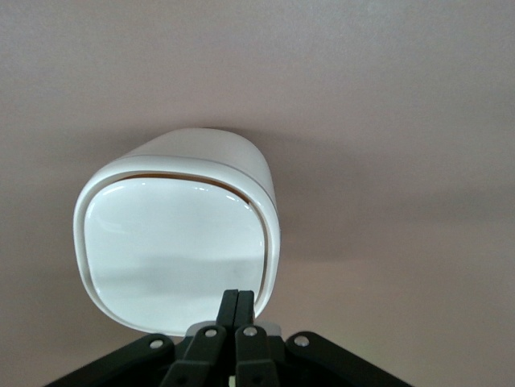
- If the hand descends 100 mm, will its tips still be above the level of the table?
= Yes.
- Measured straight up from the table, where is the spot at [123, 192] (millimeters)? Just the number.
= 136
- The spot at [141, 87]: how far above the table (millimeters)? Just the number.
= 0
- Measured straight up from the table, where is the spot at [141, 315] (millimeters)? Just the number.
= 136
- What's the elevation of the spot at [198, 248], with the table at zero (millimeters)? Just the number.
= 136
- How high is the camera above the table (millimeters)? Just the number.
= 301
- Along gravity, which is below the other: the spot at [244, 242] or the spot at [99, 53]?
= spot at [99, 53]
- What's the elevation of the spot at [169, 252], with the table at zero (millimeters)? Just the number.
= 136
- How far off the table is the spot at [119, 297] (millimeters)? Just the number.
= 136
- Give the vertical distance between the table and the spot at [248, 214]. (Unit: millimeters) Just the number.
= 135
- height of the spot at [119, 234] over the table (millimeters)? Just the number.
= 136
